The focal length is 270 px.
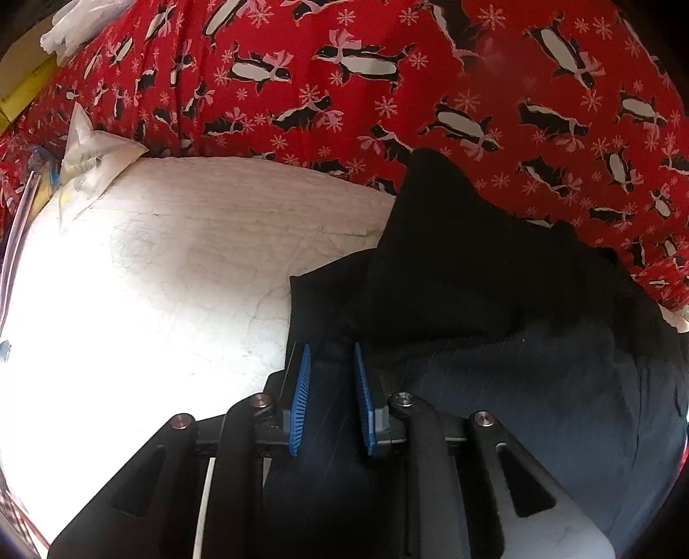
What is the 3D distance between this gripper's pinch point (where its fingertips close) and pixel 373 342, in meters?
0.021

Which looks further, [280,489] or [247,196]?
[247,196]

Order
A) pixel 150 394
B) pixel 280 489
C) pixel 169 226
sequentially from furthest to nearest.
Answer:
1. pixel 169 226
2. pixel 150 394
3. pixel 280 489

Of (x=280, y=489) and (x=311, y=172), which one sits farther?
(x=311, y=172)

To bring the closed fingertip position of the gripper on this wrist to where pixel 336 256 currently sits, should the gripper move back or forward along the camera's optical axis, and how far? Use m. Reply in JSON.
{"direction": "forward", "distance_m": 0.032}

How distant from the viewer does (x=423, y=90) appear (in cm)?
12.8

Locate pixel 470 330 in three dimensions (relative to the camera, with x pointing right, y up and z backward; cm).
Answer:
(6.8, -2.2, -12.1)

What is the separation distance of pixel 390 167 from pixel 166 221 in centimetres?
18.3

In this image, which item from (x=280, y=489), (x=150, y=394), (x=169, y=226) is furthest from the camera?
(x=169, y=226)

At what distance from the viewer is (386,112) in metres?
0.152

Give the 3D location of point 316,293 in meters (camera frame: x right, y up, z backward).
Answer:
(-0.010, -0.004, -0.140)

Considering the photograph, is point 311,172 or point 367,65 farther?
point 311,172

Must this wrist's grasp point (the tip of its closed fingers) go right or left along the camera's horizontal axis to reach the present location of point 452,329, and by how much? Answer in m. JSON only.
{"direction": "right", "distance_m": 0.058}

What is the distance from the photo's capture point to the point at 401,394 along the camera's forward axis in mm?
81

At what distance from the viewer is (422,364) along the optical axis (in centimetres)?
11.5

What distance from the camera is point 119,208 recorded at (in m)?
0.195

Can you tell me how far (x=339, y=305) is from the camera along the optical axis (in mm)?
136

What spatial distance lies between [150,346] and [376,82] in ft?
0.730

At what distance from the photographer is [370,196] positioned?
18.9 centimetres

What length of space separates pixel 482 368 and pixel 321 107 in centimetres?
19.5

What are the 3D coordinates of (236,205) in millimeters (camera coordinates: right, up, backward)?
(-75, 61, -183)

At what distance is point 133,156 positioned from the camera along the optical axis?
209 millimetres

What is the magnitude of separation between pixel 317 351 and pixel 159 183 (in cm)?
22.2

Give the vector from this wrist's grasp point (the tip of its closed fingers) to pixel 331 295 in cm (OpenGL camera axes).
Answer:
(-0.2, 3.0, -0.9)

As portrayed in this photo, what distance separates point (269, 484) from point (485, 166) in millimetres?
234

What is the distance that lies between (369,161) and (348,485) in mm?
207

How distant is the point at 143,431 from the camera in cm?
11.3
